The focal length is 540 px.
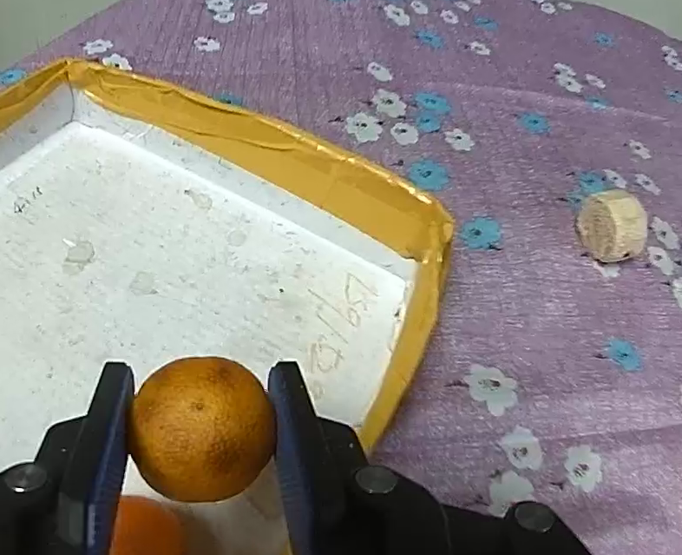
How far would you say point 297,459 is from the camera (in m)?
0.084

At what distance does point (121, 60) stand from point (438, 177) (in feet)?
0.714

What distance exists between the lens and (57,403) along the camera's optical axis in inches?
6.58

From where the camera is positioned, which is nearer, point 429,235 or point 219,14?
point 429,235

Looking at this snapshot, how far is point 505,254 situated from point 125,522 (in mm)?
199

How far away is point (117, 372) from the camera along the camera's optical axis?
103mm

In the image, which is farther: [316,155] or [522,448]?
[316,155]

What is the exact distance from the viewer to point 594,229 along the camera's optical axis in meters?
0.249

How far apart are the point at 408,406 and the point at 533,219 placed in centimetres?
13.1

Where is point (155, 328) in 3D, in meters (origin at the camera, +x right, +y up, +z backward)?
(-0.070, -0.020, -0.195)

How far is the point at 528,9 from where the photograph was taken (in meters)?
0.462

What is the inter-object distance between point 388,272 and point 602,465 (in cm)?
12.3

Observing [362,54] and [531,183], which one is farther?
[362,54]

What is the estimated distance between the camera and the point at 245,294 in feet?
0.695

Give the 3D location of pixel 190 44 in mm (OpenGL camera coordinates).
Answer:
(-102, 167, -346)

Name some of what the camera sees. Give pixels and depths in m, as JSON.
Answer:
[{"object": "orange", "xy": [204, 426], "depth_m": 0.094}, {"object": "purple cloth", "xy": [594, 90], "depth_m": 0.377}]

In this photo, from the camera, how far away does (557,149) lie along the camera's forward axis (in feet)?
1.028

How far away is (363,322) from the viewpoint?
8.40 inches
